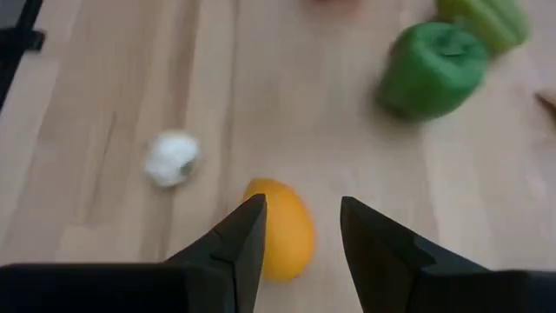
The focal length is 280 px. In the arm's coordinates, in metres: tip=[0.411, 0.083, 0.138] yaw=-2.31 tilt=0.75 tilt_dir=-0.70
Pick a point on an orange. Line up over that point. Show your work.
Orange: at (290, 227)
Spot straight below the gripper: (300, 236)
Gap right in the image ~ -0.007 m
Gap up in the image ~ 0.006 m
Image right, in the arm's axes = (cos(yaw), sin(yaw)) = (cos(-2.31), sin(-2.31)) = (-0.674, -0.739)
Image up, in the arm's axes = (-sin(yaw), cos(yaw)) = (0.739, -0.674)
Move = gap right * image right + gap up * image up = -0.007 * (-0.674, -0.739) + 0.006 * (0.739, -0.674) = (0.009, 0.001) m
Goal = tip + move = (0.411, 0.083) + (0.009, 0.001) = (0.420, 0.084) m
Distance to move = sqrt(0.009**2 + 0.001**2) = 0.009 m
Lined up before moving (within 0.02 m)? 0.009 < 0.02, so yes
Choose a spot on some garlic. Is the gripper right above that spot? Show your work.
Garlic: at (172, 156)
Spot straight below the gripper: (300, 236)
Gap right in the image ~ -0.100 m
Gap up in the image ~ 0.063 m
Image right, in the arm's axes = (cos(yaw), sin(yaw)) = (cos(-2.31), sin(-2.31)) = (-0.674, -0.739)
Image up, in the arm's axes = (-sin(yaw), cos(yaw)) = (0.739, -0.674)
Move = gap right * image right + gap up * image up = -0.100 * (-0.674, -0.739) + 0.063 * (0.739, -0.674) = (0.114, 0.031) m
Goal = tip + move = (0.411, 0.083) + (0.114, 0.031) = (0.525, 0.114) m
Distance to move = sqrt(0.114**2 + 0.031**2) = 0.118 m
Lined up (within 0.02 m)? 0.118 >= 0.02, so no
